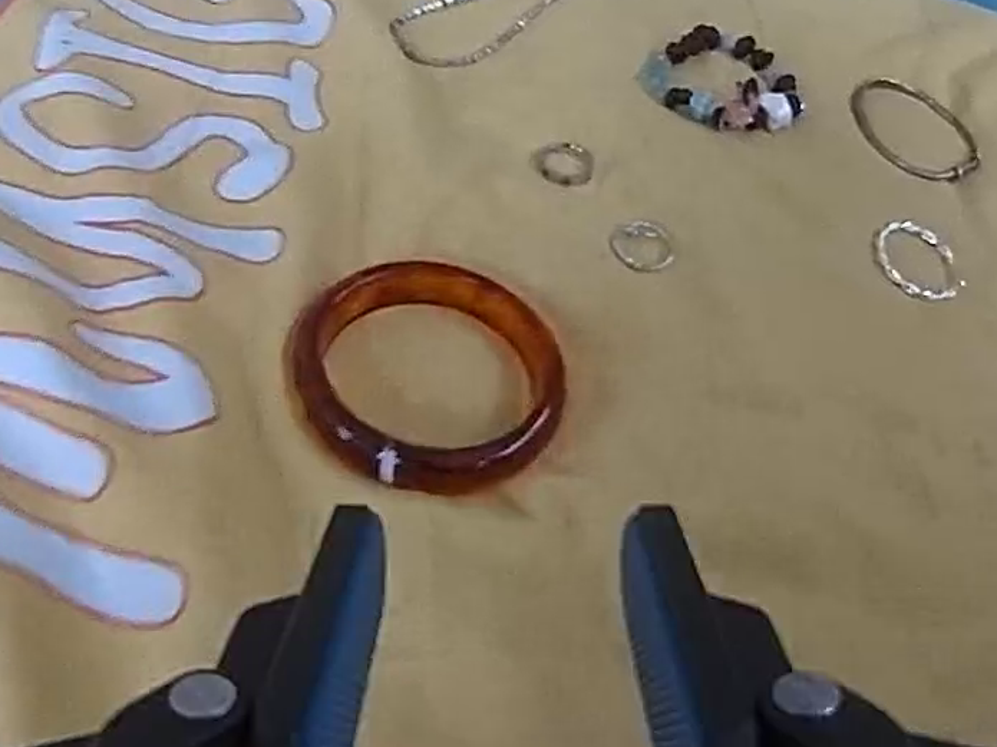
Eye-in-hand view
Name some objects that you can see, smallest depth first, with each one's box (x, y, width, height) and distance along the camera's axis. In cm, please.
brown amber bangle: [288, 261, 277, 234]; 21.8 cm
small ring: [610, 221, 66, 53]; 29.8 cm
small ring: [531, 142, 64, 46]; 31.9 cm
colorful stone bracelet: [638, 23, 167, 109]; 35.5 cm

